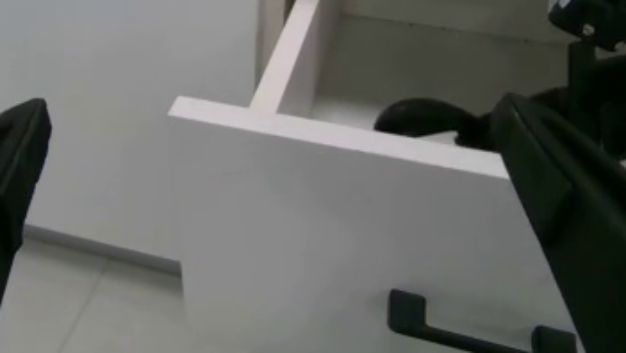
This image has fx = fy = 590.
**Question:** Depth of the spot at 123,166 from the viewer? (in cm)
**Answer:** 63.1 cm

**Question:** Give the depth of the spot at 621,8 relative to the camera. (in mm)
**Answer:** 327 mm

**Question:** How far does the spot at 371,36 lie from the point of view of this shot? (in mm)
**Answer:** 672 mm

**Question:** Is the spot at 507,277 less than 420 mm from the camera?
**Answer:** Yes

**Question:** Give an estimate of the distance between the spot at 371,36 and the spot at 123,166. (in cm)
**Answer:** 31.3 cm

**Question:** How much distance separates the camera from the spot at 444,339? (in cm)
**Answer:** 35.1 cm

